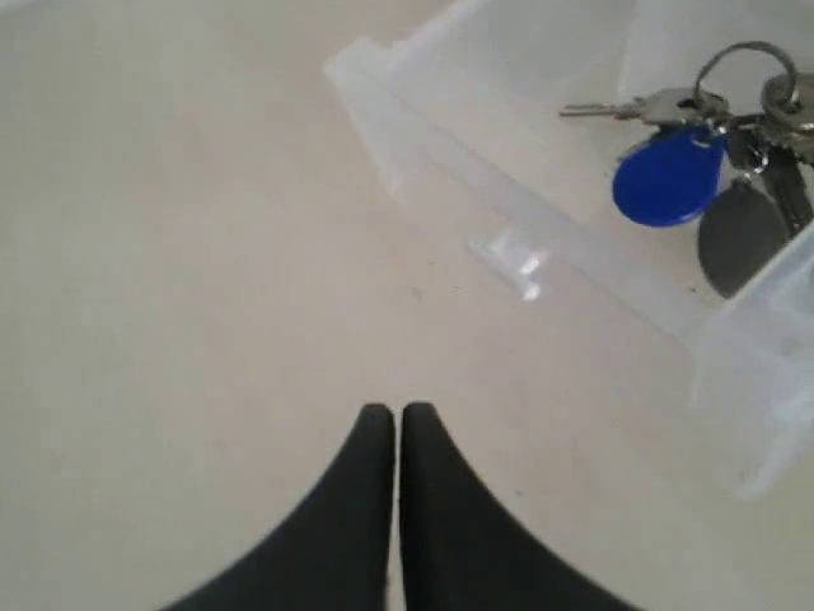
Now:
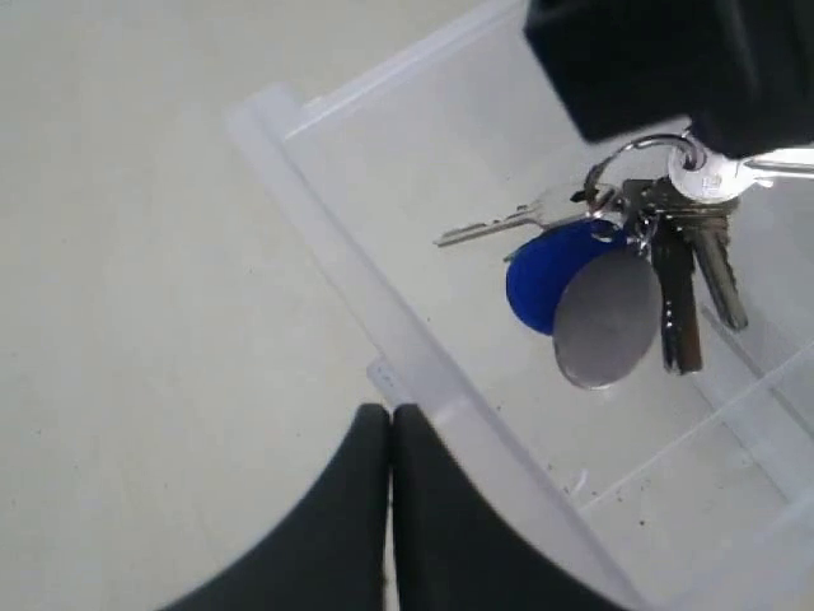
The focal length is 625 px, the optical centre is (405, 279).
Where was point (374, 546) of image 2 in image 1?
on the gripper
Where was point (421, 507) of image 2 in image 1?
on the gripper
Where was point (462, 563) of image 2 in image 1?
on the gripper
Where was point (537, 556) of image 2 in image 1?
on the gripper
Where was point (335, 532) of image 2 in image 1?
on the gripper
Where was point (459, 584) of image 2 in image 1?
on the gripper
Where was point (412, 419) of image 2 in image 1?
on the gripper
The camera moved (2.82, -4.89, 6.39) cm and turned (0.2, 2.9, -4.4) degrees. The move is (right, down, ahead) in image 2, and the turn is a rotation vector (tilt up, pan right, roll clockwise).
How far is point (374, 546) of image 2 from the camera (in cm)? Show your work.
Match in image 1: it moves with the camera, so can't triangulate
Depth ~ 7.2 cm
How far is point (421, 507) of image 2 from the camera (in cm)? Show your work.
Match in image 1: it moves with the camera, so can't triangulate
Depth ~ 8.0 cm
